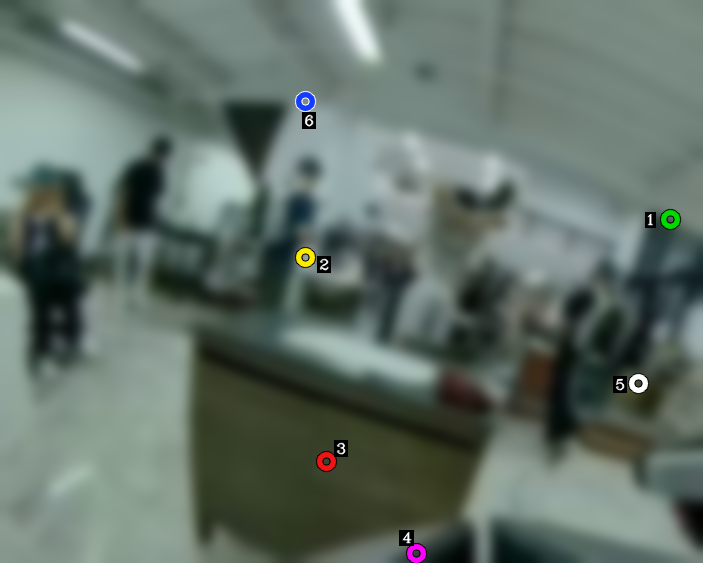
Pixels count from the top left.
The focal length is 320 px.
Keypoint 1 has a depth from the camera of two hundred thirty-six centimetres.
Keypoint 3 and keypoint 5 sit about four hundred eighty-eight centimetres from each other.
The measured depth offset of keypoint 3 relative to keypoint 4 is sixty-five centimetres.
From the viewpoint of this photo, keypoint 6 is four hundred two centimetres away.
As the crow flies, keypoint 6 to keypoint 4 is four hundred sixty centimetres.
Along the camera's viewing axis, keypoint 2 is three hundred eighty-five centimetres out.
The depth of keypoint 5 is three hundred fifteen centimetres.
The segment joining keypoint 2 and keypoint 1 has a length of four hundred eleven centimetres.
